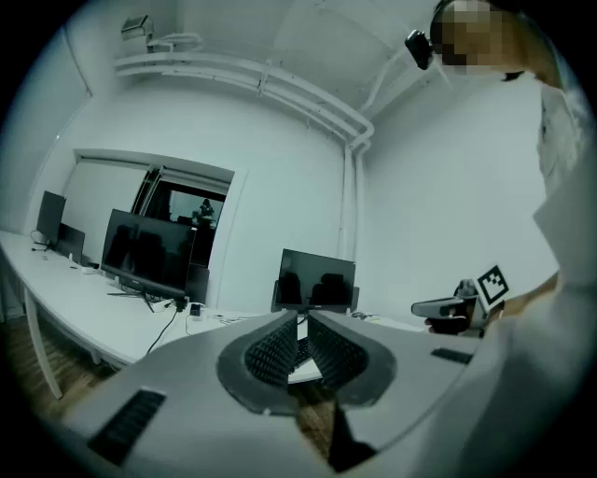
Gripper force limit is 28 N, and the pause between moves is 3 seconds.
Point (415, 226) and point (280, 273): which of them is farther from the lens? point (415, 226)
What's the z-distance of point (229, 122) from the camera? about 106.8 centimeters
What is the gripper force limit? 28 N
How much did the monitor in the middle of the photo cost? I can't tell its price from the photo.
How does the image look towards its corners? The corners are dark, with the scene bowed as if through a fisheye lens.
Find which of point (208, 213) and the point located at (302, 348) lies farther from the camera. point (208, 213)
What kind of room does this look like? An office or lab room
